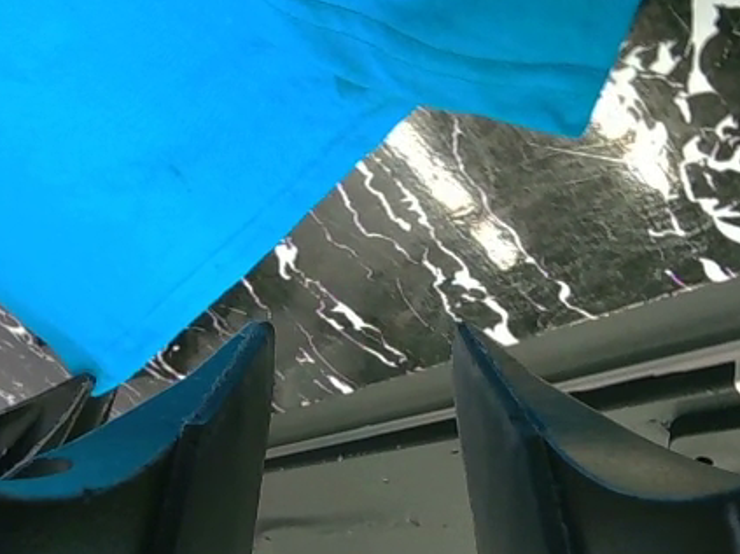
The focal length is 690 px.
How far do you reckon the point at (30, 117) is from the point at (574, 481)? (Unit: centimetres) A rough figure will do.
30 cm.
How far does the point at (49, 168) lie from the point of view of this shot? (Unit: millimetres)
319 mm.
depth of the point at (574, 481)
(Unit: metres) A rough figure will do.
0.07 m.
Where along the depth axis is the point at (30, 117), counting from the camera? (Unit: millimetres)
299 mm.
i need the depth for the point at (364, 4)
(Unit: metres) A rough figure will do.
0.17 m.
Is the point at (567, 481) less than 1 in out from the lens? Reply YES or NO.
NO.
